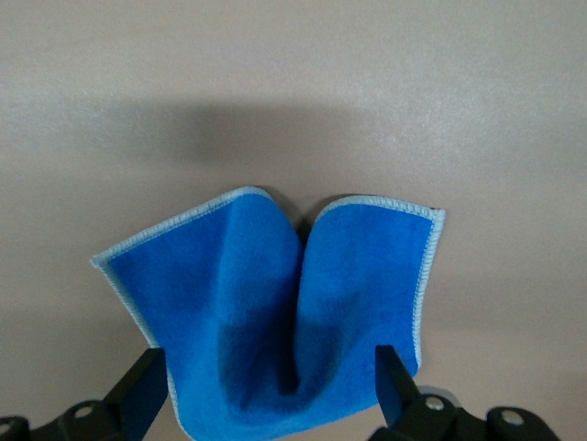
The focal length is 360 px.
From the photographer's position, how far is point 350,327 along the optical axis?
0.178 m

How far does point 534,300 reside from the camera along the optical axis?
0.686 ft

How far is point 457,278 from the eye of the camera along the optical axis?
0.687ft

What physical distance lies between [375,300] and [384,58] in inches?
5.04

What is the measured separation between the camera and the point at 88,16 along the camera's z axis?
18.8 centimetres

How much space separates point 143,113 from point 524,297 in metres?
0.246

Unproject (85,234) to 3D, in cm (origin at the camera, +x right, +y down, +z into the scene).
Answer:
(-13.2, 0.8, 22.1)

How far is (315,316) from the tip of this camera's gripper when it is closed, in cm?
2.6

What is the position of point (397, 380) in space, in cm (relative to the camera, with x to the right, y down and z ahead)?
(3.4, 5.3, 11.8)

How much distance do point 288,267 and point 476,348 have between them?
133mm

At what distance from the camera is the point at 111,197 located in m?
0.213

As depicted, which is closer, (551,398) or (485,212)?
(485,212)

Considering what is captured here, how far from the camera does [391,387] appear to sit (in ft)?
0.397

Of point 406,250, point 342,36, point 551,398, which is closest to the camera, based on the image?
point 342,36

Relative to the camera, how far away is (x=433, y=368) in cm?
22.6

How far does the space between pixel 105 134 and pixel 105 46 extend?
0.155 ft

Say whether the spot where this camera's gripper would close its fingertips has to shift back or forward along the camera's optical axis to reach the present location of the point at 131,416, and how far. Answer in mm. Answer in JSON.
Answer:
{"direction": "back", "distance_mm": 47}

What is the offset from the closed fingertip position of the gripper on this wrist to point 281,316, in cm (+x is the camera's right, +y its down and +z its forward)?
(0.3, -1.2, 1.7)

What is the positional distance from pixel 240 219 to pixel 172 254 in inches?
2.18

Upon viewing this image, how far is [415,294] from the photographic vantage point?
0.209m

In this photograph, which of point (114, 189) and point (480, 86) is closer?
point (480, 86)

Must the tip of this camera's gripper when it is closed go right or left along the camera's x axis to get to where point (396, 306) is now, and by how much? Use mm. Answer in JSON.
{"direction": "right", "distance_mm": 69}

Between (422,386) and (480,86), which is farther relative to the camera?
(422,386)

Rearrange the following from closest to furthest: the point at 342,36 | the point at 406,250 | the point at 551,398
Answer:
the point at 342,36 < the point at 406,250 < the point at 551,398

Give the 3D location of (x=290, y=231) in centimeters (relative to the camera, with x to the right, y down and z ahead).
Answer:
(-0.3, 0.6, 19.9)

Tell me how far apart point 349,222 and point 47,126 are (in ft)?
0.601

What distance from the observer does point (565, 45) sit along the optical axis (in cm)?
17.4
